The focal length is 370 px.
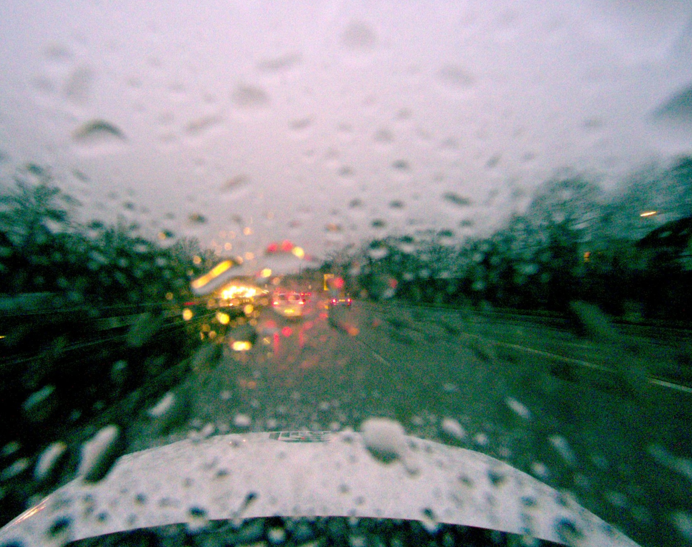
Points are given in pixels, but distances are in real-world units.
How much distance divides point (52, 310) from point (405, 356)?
6814mm

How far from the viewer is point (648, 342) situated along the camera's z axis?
11.2m

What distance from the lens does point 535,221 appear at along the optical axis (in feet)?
108

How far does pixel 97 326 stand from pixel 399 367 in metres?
5.74

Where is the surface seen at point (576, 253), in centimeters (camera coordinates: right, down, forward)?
(1636, -135, 2977)

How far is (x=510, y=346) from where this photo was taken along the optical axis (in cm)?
1045

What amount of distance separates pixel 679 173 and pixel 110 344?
29.3 m

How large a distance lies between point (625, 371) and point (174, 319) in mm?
10302

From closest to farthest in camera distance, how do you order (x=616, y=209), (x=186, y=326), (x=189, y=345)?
1. (x=189, y=345)
2. (x=186, y=326)
3. (x=616, y=209)

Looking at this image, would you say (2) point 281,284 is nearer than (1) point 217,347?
No

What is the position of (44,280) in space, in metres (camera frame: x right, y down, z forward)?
(-26.86, 0.55, 29.43)

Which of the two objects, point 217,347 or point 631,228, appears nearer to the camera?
point 217,347

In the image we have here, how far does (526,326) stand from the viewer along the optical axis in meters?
15.8

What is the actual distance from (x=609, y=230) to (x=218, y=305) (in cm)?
2434

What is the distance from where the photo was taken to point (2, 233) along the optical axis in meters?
24.8

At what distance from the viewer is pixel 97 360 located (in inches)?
217

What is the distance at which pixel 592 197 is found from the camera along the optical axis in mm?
31758

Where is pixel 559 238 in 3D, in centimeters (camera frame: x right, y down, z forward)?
(1706, -271, 3334)

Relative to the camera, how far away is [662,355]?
9184 millimetres

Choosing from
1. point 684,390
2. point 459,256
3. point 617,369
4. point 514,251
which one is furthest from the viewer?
point 459,256

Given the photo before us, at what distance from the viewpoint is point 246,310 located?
25.5 m

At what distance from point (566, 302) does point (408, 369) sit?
26.8 m

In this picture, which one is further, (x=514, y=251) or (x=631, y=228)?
(x=514, y=251)
